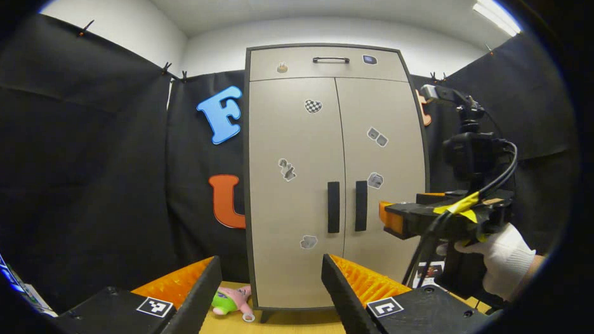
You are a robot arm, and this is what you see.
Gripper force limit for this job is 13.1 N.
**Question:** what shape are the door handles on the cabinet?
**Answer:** Long vertical rectangles

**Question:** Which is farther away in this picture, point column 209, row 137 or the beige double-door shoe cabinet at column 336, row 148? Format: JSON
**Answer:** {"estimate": "point column 209, row 137"}

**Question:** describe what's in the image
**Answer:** A beige two-door cabinet with stickers and dark handles stands against black curtains with large colored letters, with gripper fingers in the foreground and a gloved hand by another gripper device on the right.

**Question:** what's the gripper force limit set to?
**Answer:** The gripper force limit is 13.1 N.

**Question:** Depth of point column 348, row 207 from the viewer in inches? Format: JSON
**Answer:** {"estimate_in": 20.2}

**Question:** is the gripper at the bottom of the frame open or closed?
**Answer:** Open

